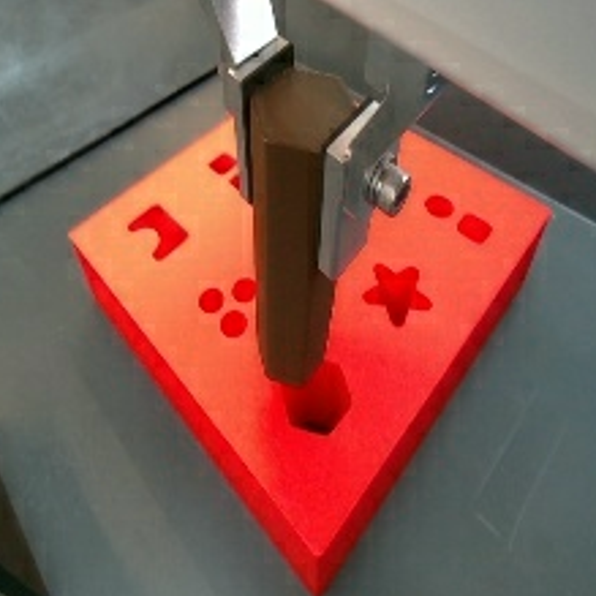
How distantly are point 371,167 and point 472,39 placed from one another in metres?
0.052

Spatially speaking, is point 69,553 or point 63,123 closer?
point 69,553

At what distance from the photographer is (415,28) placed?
74mm

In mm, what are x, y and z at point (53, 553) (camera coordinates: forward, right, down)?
(220, -132, 103)

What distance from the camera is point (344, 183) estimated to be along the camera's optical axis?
0.117 meters

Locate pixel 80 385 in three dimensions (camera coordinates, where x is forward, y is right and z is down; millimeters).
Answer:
(275, -145, 44)

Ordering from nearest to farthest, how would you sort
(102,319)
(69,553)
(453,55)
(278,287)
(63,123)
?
(453,55), (278,287), (69,553), (102,319), (63,123)

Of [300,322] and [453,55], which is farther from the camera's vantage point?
[300,322]

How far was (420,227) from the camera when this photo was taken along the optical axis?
0.901ft

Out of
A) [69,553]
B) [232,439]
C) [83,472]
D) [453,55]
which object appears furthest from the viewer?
[83,472]

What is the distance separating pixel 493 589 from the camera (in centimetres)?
21.0

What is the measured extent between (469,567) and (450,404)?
0.072m

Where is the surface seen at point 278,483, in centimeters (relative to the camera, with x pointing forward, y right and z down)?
(18.8, -0.9, 6.2)

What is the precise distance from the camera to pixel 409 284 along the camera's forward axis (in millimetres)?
261

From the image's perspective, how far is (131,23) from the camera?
452mm

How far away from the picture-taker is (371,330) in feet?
0.763

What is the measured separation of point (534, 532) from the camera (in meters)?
0.225

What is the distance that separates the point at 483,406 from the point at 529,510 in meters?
0.049

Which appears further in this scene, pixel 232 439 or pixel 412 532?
pixel 412 532

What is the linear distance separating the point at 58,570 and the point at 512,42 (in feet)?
0.845

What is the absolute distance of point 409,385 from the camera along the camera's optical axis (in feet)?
0.704

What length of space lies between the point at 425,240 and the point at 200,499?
17.8 centimetres

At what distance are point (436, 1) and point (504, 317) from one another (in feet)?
0.864
